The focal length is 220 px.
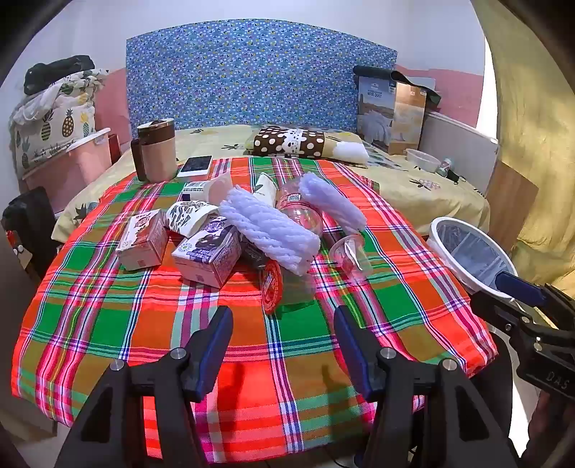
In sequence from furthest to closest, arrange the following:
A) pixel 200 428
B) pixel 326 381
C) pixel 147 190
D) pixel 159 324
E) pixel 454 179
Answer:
pixel 454 179
pixel 147 190
pixel 159 324
pixel 326 381
pixel 200 428

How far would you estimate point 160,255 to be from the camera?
22.8 centimetres

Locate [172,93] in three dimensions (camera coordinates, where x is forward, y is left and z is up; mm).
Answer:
(1031, 741, 1039)

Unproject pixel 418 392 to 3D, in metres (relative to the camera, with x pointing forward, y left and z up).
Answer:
(0.061, -0.051, -0.053)

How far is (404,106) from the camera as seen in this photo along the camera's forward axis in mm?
981

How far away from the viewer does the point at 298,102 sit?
126.6cm

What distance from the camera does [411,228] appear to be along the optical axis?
339 millimetres

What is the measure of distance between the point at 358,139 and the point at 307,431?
41.40 inches

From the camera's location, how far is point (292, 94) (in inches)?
48.25

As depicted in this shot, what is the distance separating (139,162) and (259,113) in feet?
3.950

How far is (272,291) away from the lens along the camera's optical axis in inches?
7.17

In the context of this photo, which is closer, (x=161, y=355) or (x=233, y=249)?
(x=161, y=355)

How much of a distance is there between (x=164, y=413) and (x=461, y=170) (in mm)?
1528

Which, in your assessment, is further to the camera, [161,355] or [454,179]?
[454,179]

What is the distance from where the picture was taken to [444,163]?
3.273ft

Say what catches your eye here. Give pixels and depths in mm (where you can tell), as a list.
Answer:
- dotted pillow [291,142]: 803 mm
- phone [196,166]: 457 mm
- plaid cloth [108,324]: 161 mm
- clear plastic cup [350,254]
- pink bin [72,162]
- box [392,115]: 1029 mm

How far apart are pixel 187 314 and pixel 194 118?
1475 millimetres

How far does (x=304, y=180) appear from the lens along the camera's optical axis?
23.3 cm
